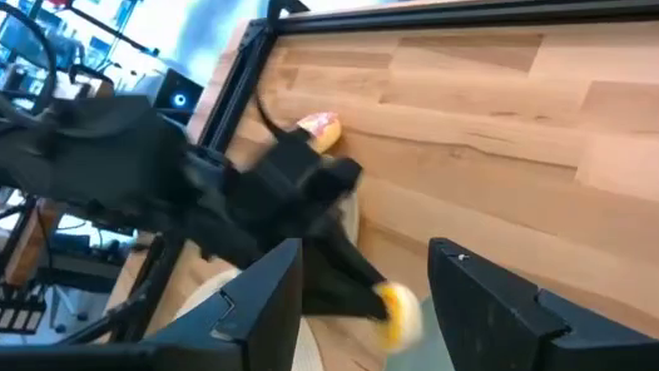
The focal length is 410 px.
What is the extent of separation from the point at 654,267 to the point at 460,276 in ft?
0.844

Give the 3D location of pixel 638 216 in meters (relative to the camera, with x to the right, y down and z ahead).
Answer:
(0.213, 0.021, 0.275)

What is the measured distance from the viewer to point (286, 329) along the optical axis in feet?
0.275

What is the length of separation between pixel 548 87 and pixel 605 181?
0.099m

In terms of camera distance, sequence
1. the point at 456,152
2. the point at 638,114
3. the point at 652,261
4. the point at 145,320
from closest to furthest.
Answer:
the point at 652,261
the point at 638,114
the point at 456,152
the point at 145,320

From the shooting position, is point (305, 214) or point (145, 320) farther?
point (145, 320)

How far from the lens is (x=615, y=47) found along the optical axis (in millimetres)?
322

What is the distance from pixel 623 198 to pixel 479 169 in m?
0.114

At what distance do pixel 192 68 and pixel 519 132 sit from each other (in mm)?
3413

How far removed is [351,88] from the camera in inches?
20.66

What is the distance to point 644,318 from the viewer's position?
0.254 m

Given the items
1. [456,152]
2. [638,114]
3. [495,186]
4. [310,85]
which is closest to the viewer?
[638,114]

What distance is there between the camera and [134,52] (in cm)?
388.9

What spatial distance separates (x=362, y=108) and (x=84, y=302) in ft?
9.647

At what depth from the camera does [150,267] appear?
0.687 metres

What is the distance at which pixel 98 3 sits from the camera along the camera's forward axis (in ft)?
12.129

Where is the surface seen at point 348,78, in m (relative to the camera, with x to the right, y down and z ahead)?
(0.026, -0.140, 0.536)

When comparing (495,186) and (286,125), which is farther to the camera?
(286,125)

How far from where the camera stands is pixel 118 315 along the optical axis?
639 mm

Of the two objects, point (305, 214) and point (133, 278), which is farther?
point (133, 278)

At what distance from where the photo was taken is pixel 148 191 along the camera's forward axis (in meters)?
0.228

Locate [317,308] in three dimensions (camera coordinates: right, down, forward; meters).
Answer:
(-0.008, 0.085, 0.281)

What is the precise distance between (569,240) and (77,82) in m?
1.857
